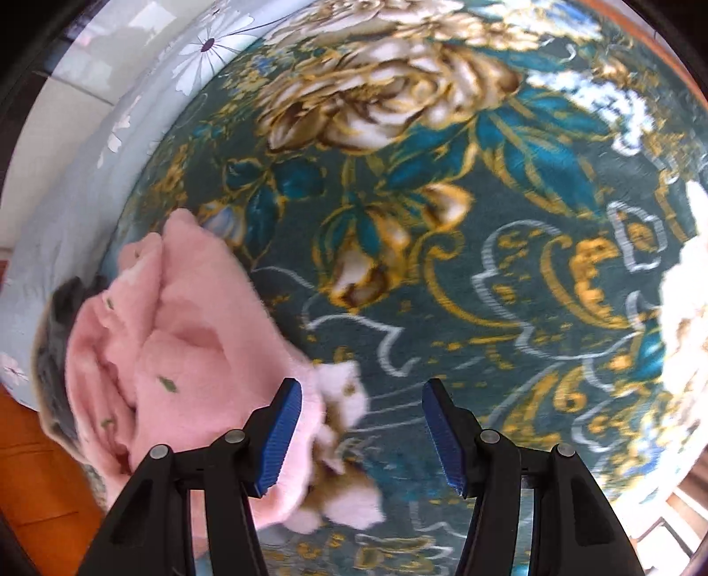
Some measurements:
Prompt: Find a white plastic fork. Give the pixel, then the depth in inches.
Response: Not found.

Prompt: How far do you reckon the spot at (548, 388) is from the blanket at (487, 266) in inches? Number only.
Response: 3.1

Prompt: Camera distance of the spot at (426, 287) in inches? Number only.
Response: 5.9

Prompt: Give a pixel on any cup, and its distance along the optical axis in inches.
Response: No cup in this image.

